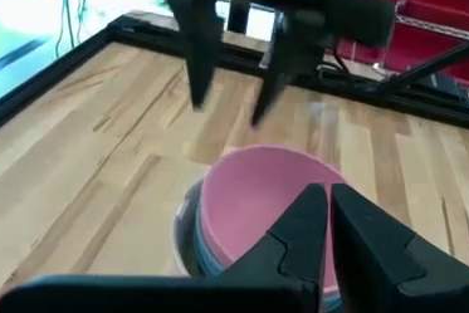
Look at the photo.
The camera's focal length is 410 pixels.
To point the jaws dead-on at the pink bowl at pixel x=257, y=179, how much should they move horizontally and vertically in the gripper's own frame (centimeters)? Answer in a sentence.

The alignment correction needed for the pink bowl at pixel x=257, y=179 in the tool frame is 4.0 centimeters to the left and 11.6 centimeters down.

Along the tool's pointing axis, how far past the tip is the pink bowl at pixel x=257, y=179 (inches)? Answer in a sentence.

Measured along the approach axis, the fingertips are short of the pink bowl at pixel x=257, y=179 by 9.8 inches.

